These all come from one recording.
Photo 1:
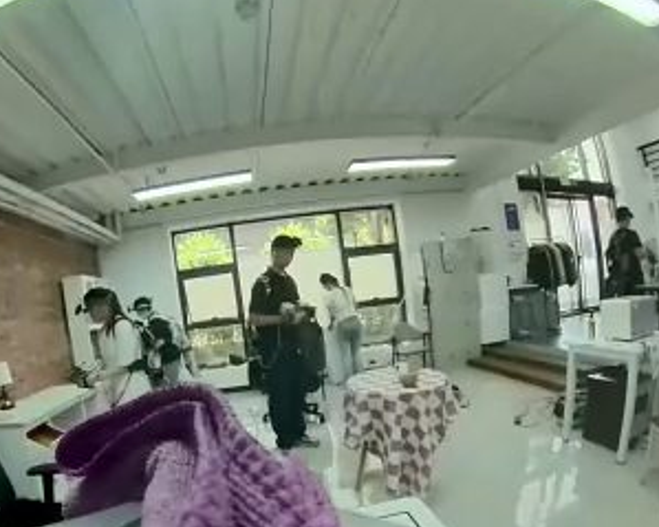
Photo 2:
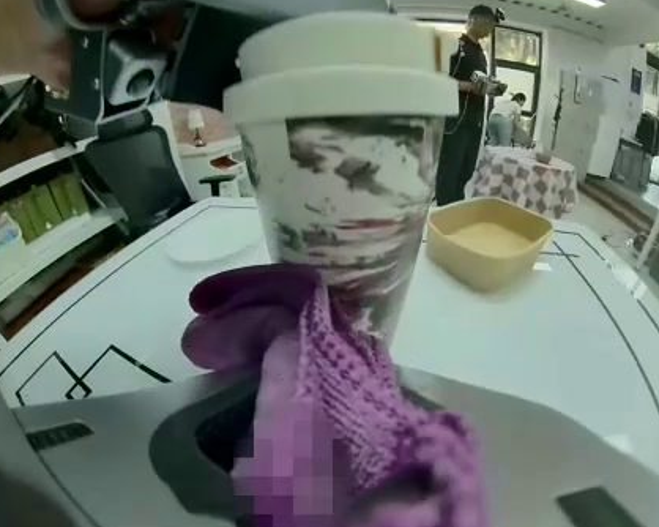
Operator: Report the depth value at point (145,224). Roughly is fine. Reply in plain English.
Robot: Maybe 4 feet.
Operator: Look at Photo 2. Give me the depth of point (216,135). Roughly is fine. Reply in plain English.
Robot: Roughly 9 feet from the viewpoint.
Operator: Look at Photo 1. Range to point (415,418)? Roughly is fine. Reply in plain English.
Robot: That's 6 feet.
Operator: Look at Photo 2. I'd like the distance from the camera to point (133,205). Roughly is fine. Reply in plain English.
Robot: Estimated at 4 feet.
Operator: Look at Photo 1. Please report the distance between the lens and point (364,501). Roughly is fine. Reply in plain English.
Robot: I'd say 7 feet.
